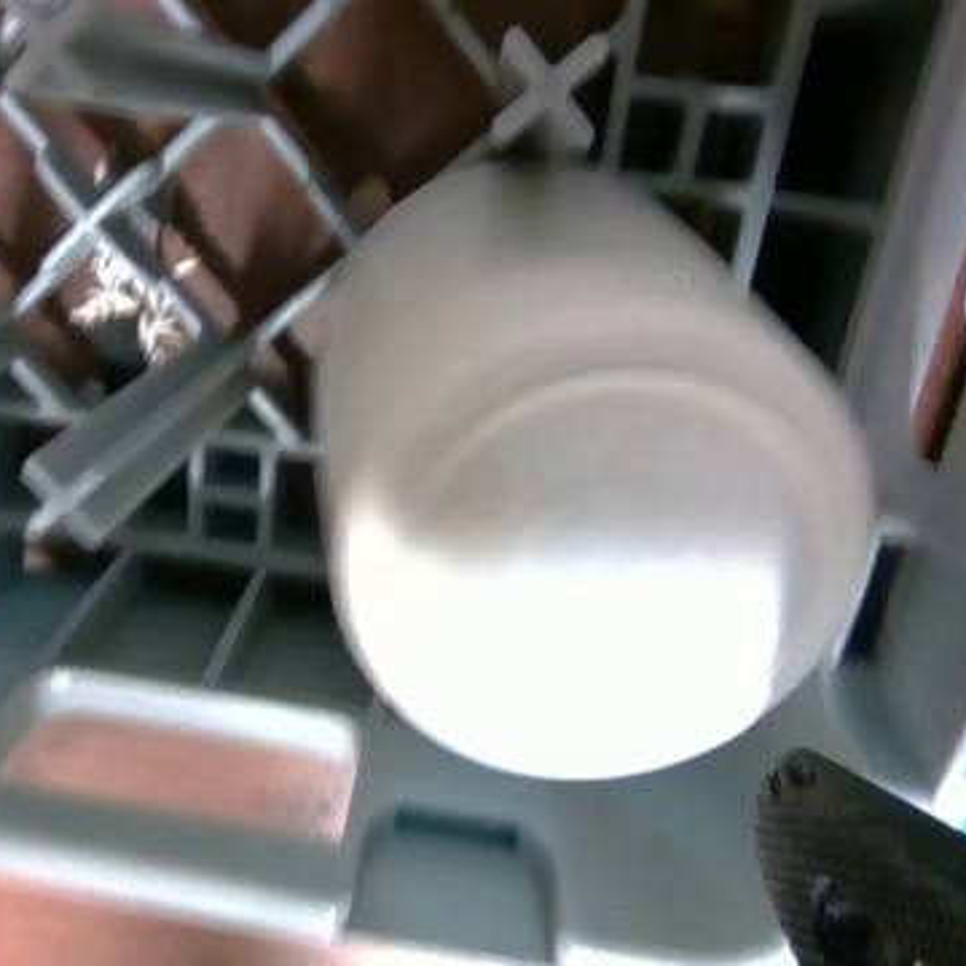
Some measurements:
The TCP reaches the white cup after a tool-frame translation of 2.6 centimetres to the right, 3.2 centimetres up and 0.9 centimetres forward.
